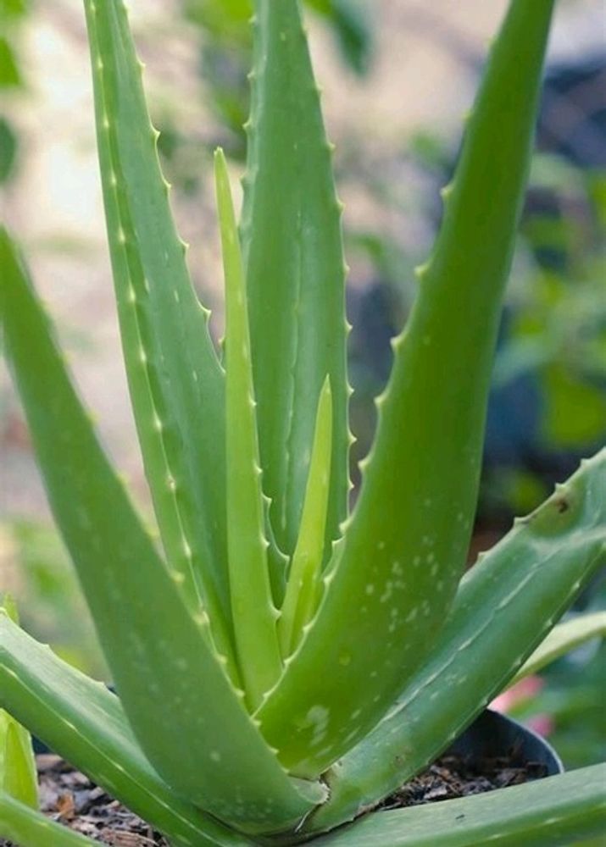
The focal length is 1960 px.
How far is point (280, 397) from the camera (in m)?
0.928
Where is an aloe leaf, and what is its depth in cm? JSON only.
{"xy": [244, 476], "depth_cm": 83.8}
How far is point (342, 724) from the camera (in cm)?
81.7
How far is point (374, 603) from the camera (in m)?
0.781
